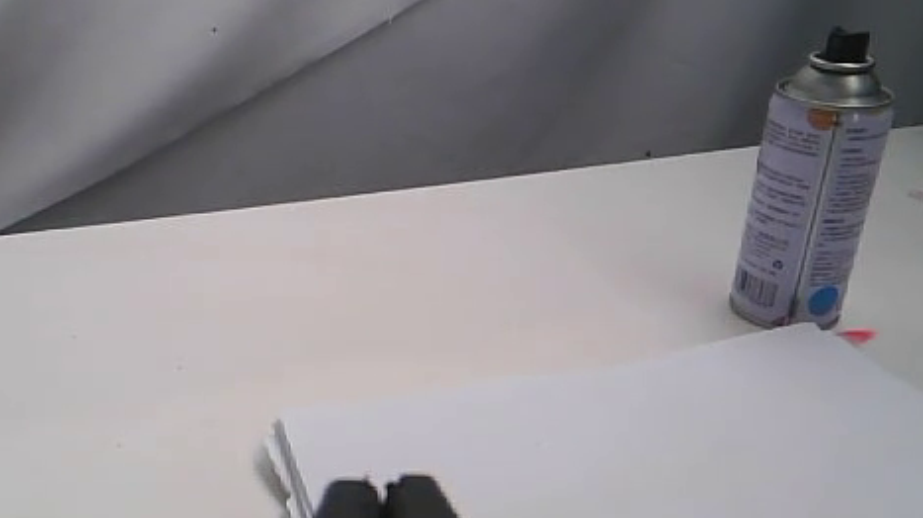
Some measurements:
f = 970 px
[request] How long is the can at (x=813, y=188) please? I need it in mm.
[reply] 163
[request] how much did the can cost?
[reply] Can't tell what the can cost from a photo.
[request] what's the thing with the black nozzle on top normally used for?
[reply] It looks like an aerosol can, normally used for spraying out its contents.
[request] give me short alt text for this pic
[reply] Spray can and white paper on a white table
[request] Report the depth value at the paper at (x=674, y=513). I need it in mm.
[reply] 420
